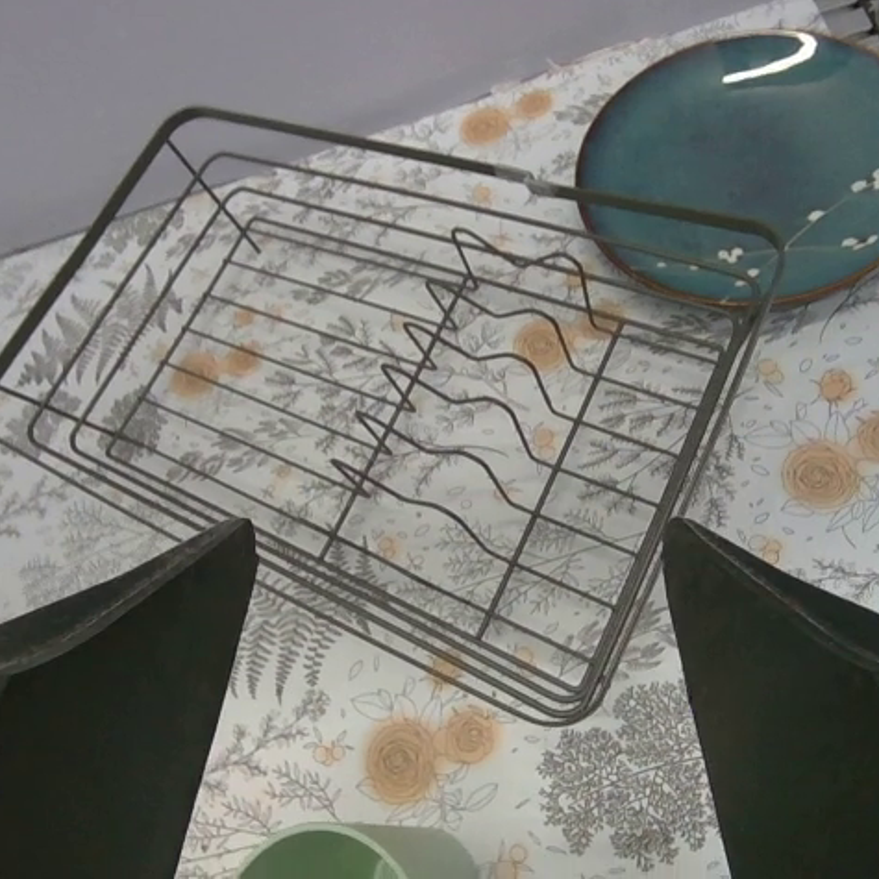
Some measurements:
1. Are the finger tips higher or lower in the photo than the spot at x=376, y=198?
lower
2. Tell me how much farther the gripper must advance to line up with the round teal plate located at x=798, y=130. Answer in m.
0.377 m
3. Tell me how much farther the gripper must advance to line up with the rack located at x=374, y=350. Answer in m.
0.292 m
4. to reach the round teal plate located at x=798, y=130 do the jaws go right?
yes
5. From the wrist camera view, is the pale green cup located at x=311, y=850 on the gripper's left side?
yes
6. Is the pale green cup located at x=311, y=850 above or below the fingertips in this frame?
below
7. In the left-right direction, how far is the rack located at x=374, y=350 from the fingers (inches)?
2.4 in to the left
